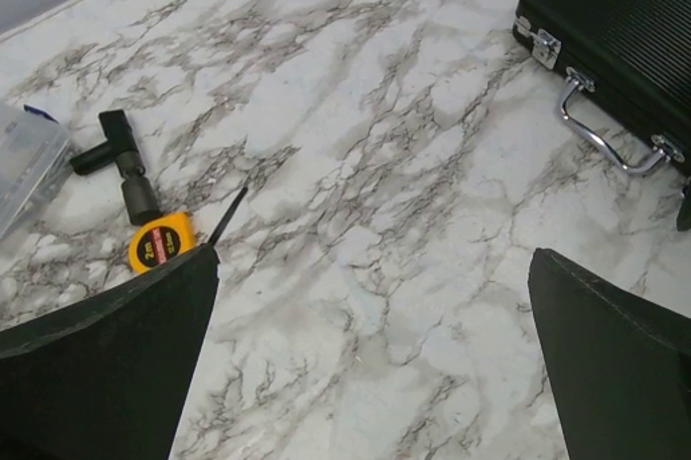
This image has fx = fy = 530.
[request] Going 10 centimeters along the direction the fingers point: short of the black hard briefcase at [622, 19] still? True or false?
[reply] true
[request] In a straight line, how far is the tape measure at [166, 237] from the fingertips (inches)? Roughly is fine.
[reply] 15 inches
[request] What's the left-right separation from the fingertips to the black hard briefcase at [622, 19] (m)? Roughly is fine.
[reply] right by 0.22 meters
